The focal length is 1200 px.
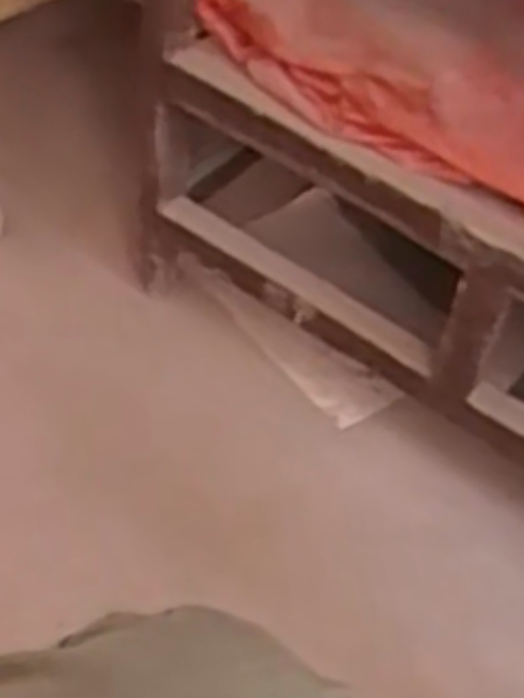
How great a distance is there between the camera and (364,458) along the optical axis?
0.997 meters

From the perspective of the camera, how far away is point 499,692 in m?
0.894

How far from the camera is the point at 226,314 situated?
1.073 meters

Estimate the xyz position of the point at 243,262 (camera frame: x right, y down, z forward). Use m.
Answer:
(-0.016, -0.075, 1.038)

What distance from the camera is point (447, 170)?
0.873 m

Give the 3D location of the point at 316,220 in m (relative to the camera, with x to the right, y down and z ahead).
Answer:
(0.056, -0.133, 1.251)

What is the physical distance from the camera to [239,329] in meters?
1.068

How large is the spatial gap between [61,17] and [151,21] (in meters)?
0.541

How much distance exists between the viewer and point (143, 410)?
98.7 centimetres

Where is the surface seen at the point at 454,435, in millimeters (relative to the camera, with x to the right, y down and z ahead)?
(166, 75, 1037)

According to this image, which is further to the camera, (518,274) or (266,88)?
(266,88)

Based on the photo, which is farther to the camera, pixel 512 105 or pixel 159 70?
pixel 159 70

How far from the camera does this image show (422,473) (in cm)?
100.8

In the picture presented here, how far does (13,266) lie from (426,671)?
52.9 cm

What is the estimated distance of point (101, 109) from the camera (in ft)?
3.800

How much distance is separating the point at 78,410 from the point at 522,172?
1.326 feet

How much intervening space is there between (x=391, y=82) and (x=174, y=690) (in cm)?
59.7

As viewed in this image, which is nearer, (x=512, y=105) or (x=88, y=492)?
(x=512, y=105)

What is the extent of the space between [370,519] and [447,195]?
0.883 feet

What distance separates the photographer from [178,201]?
1.041 metres

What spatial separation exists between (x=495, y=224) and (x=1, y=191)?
1.906 feet
